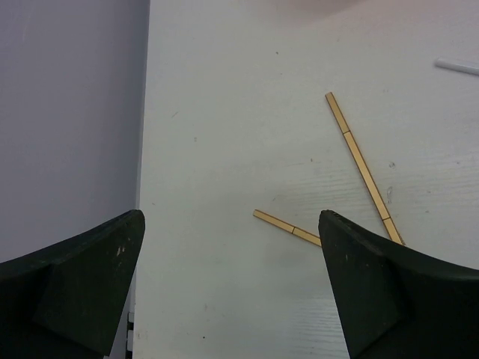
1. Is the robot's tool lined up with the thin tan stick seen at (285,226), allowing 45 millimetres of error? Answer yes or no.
No.
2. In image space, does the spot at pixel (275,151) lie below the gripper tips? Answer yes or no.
No.
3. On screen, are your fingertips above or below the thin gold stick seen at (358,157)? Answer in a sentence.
The fingertips appear below the thin gold stick seen at (358,157) in the picture.
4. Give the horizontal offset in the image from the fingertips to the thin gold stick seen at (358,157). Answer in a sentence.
The left/right displacement of the thin gold stick seen at (358,157) relative to the tool tip is 92 millimetres right.
